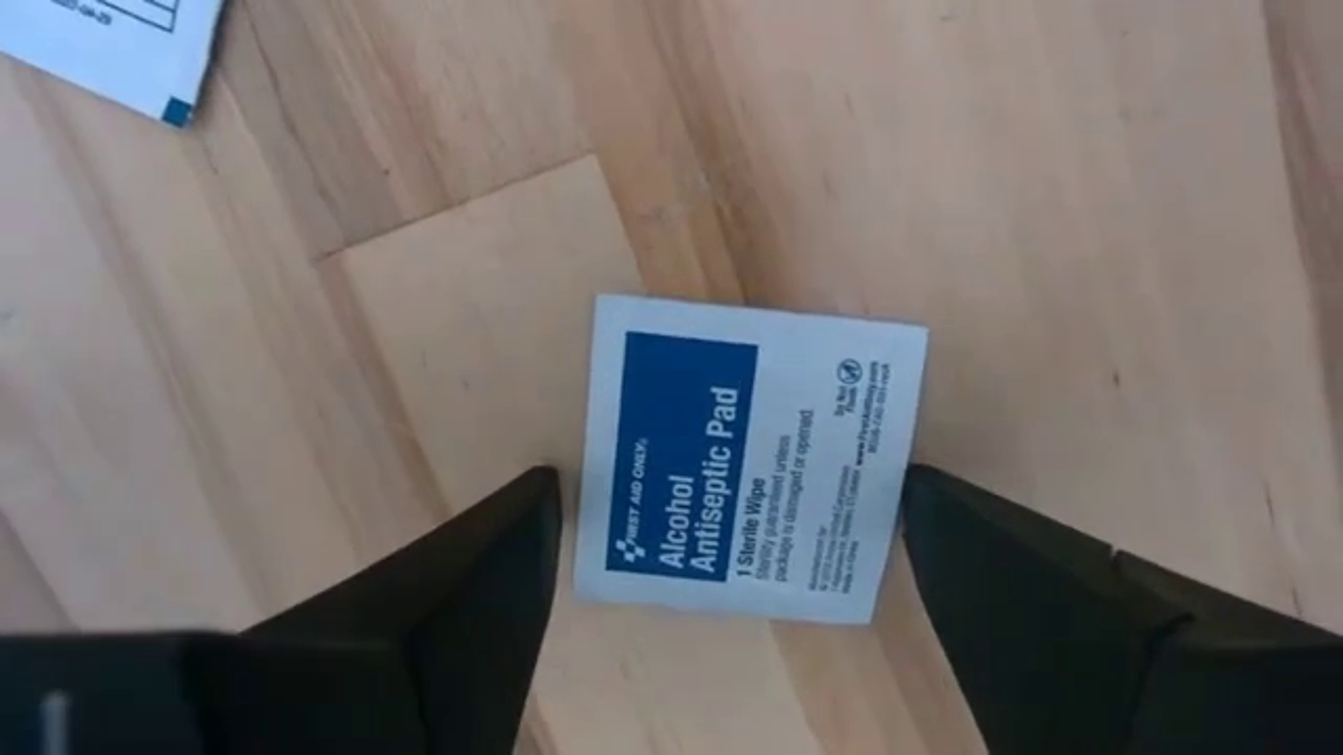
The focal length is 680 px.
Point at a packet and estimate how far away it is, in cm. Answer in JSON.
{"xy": [599, 493], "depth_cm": 10.5}
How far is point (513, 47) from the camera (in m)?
0.089
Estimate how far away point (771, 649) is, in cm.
11.2
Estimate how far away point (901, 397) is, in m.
0.102
